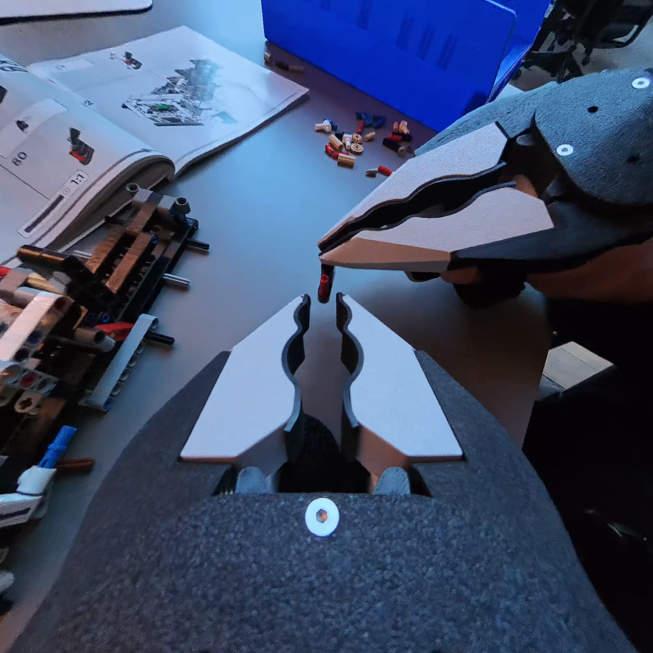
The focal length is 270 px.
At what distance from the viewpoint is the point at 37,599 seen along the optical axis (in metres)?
0.109

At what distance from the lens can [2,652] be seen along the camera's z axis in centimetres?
10.2

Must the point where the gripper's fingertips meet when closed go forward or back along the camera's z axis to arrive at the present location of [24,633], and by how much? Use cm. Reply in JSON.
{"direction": "back", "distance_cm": 11.2}

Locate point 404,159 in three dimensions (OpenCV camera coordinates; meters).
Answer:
(0.081, -0.173, 0.284)

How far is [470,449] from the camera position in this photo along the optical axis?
0.065 m

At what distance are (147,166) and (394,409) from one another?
23.6 centimetres

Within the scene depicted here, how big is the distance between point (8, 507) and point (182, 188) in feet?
0.690

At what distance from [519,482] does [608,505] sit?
0.206m

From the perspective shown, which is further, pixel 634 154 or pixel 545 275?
pixel 545 275

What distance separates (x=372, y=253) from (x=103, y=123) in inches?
8.80

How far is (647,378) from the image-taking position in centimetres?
23.8

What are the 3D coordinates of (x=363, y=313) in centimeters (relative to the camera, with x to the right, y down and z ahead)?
(1.6, -0.6, 11.8)

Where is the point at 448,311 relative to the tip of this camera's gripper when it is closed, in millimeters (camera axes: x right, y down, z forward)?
(92, 3, 54)

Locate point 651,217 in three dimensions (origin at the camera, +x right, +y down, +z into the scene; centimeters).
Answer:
(12.4, -4.2, 10.5)

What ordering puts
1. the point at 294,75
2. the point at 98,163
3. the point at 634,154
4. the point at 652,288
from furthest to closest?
the point at 294,75, the point at 98,163, the point at 652,288, the point at 634,154

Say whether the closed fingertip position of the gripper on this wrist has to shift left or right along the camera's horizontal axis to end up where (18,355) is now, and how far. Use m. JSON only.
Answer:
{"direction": "left", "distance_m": 0.122}

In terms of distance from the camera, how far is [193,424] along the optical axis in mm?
70

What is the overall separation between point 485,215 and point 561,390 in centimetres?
38.2

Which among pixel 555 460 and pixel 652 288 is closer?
pixel 652 288

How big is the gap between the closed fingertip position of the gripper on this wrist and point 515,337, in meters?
0.154

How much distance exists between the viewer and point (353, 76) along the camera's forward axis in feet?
1.054

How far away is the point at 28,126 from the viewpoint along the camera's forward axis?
7.30 inches

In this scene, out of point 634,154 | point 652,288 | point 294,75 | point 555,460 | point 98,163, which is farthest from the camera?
point 294,75

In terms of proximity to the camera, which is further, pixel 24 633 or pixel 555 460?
pixel 555 460

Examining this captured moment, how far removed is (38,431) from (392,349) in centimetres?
14.0

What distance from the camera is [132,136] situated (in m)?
0.203

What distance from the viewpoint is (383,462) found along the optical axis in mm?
68
